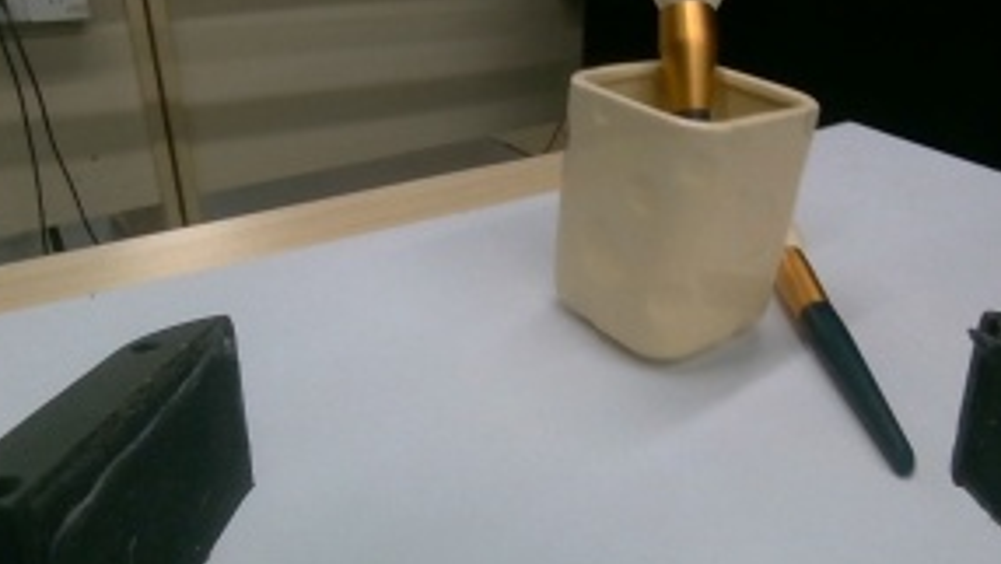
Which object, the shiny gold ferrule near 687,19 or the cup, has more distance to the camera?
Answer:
I think the shiny gold ferrule.
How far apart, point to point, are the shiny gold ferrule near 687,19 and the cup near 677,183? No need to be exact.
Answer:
Roughly 0.09m in a straight line.
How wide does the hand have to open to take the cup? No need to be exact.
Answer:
Somewhere near 0.10m.
